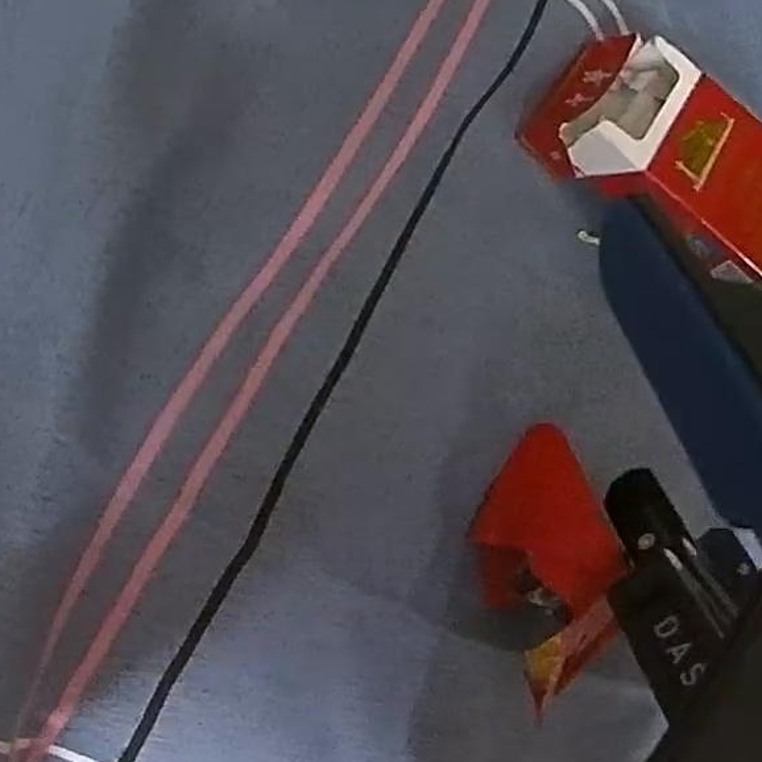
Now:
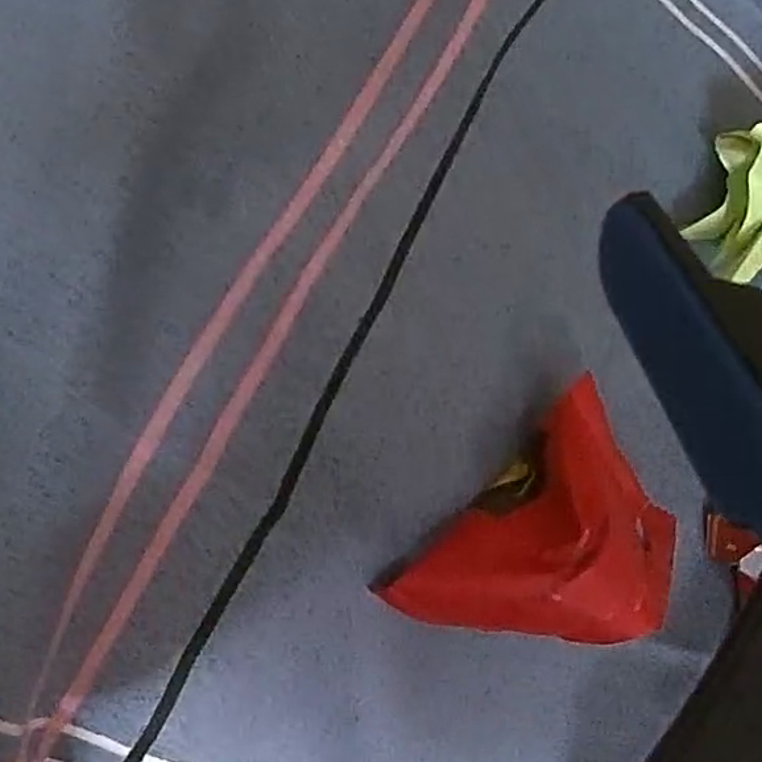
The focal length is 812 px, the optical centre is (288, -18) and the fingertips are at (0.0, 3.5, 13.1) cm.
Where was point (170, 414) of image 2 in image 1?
[150, 459]
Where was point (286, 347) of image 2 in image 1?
[257, 400]
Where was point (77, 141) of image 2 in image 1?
[68, 210]
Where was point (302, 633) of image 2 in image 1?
[277, 664]
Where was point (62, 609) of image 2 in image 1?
[48, 638]
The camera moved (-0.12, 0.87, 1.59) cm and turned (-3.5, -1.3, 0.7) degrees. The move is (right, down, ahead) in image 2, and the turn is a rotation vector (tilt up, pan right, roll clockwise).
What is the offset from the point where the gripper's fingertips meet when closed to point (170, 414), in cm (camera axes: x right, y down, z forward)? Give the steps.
Match in image 1: (150, 459)
Lens distortion: too large to triangulate
Estimated depth ≈ 16.6 cm
Right of the camera ≈ -2.7 cm
Down from the camera ≈ 9.9 cm
Offset = (right, down, depth) - fingertips = (-2.7, 9.9, 16.6) - (0.0, 3.5, 13.1) = (-2.7, 6.4, 3.5) cm
Between the fingers? no
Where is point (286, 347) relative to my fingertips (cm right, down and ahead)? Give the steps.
Match in image 1: (257, 400)
Lens distortion: too large to triangulate
Estimated depth ≈ 18.4 cm
Right of the camera ≈ 0.0 cm
Down from the camera ≈ 8.9 cm
Offset = (right, down, depth) - fingertips = (0.0, 8.9, 18.4) - (0.0, 3.5, 13.1) = (0.0, 5.4, 5.3) cm
Between the fingers? no
